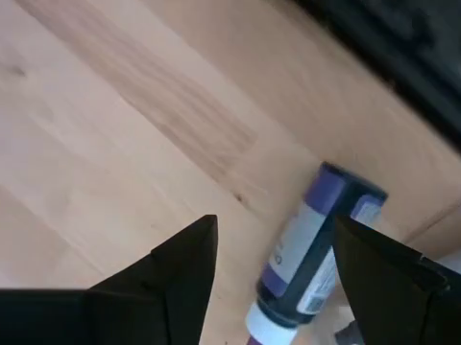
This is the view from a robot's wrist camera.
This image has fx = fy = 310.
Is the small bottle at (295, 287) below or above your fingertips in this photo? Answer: below
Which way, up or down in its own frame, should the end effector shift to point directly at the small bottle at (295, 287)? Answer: down
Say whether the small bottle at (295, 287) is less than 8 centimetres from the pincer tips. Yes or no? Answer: yes
